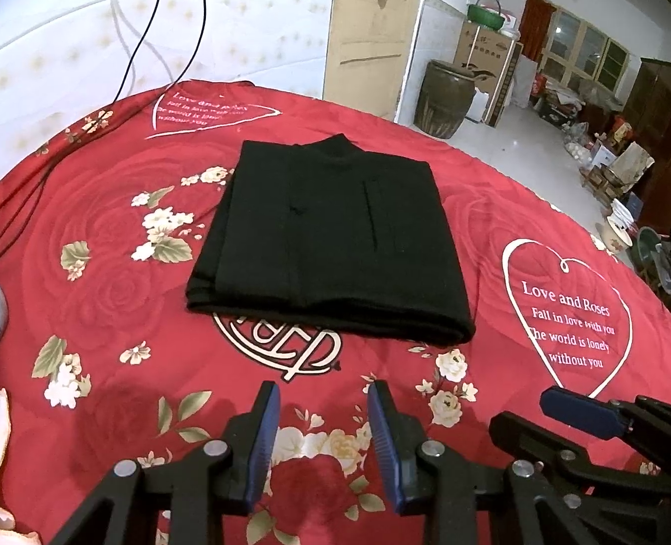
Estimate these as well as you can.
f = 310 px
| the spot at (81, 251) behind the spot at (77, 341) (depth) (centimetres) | 4.9 |
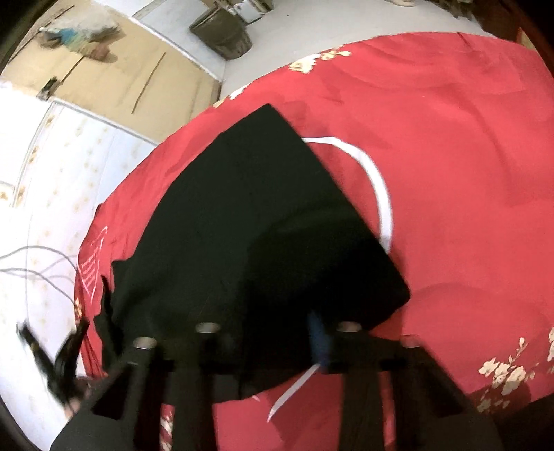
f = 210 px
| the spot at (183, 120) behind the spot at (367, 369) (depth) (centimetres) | 94.1 |
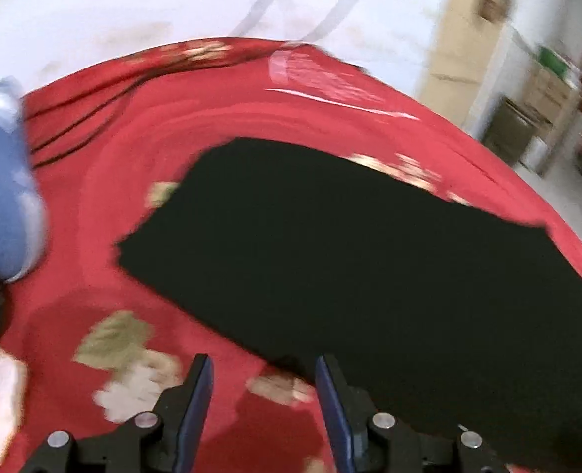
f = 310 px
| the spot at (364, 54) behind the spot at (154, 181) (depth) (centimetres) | 36.4 |
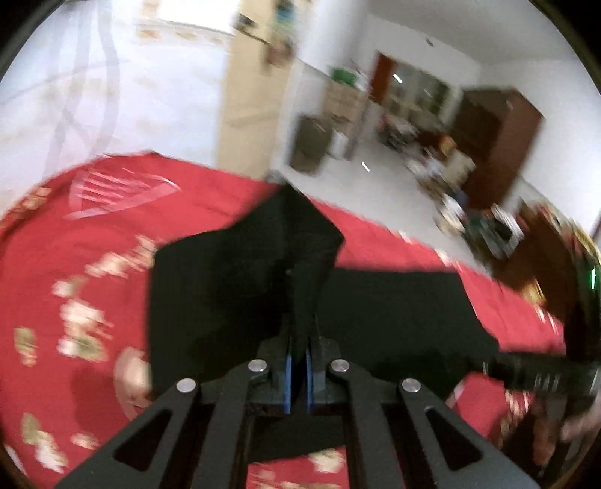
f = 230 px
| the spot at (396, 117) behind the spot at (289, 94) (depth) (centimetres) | 259.6 |
